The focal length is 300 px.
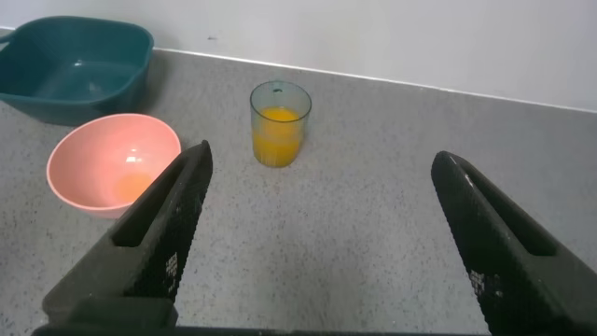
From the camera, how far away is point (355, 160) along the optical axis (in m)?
0.51

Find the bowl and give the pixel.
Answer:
[113,164]

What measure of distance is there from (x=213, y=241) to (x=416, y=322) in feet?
0.89

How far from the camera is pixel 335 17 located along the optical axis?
1.821 feet

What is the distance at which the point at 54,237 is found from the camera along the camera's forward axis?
0.37m

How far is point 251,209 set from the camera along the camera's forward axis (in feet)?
1.40

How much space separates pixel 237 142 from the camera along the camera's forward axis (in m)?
0.50

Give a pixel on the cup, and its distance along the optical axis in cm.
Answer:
(279, 122), 38.7 cm

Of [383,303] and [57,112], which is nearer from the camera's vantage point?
[383,303]

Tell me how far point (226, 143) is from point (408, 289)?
342 mm

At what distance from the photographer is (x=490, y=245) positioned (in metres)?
0.09

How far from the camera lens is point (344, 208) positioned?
0.45m

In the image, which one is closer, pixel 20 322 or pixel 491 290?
pixel 491 290

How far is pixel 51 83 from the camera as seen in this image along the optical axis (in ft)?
1.68

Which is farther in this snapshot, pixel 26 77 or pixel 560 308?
pixel 26 77

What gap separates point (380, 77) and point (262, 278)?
485 millimetres

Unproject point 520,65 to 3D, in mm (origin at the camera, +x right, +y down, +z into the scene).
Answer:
(456, -214, 609)

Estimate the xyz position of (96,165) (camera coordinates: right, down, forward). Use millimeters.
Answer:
(-271, -8, 408)

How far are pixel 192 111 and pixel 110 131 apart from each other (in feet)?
0.49
